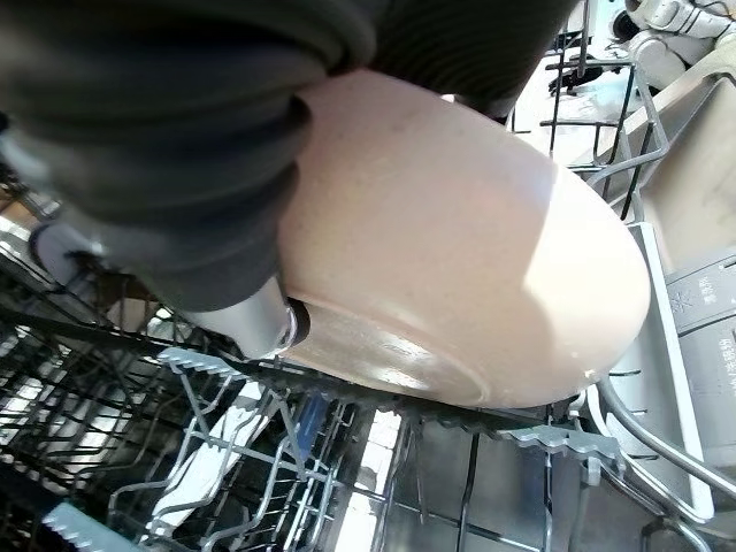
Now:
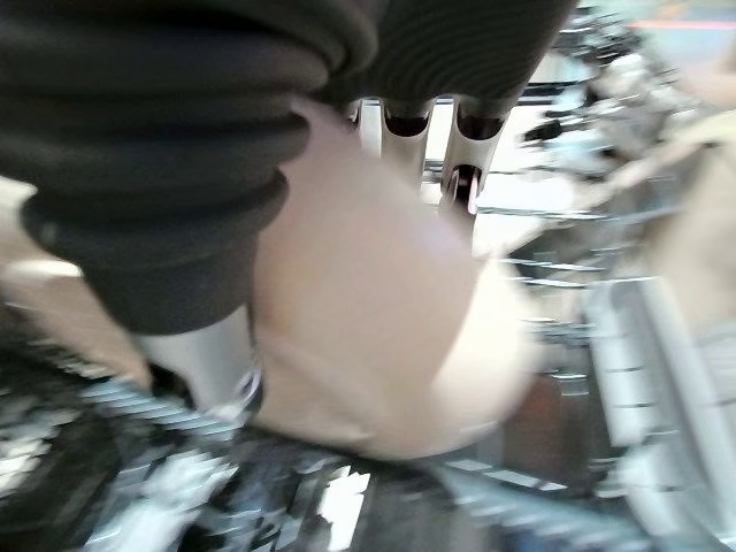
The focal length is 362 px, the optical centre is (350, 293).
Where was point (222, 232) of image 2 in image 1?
on the gripper
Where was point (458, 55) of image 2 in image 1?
on the gripper
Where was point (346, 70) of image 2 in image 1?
on the gripper
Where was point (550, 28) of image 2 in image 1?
on the gripper
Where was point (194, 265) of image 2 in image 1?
on the gripper
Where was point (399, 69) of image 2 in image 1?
on the gripper
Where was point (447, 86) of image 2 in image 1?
on the gripper
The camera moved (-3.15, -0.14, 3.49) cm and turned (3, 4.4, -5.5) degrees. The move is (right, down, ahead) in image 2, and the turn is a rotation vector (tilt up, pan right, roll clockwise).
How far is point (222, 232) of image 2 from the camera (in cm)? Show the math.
Match in image 1: it moves with the camera, so can't triangulate
Depth by eye ≈ 7.0 cm
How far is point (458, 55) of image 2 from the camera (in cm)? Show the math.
Match in image 1: it moves with the camera, so can't triangulate
Depth by eye ≈ 7.3 cm
